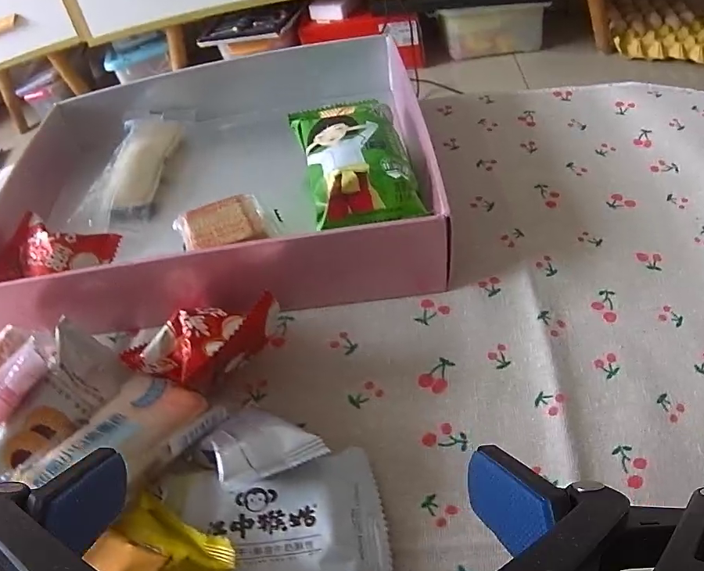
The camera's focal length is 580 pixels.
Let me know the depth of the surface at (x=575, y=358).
approx. 9.1 in
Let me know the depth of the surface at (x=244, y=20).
approx. 41.2 in
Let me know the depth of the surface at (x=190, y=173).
approx. 14.2 in
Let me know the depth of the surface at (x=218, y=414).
approx. 9.0 in
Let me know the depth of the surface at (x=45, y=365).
approx. 7.9 in
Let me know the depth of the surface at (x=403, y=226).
approx. 9.4 in
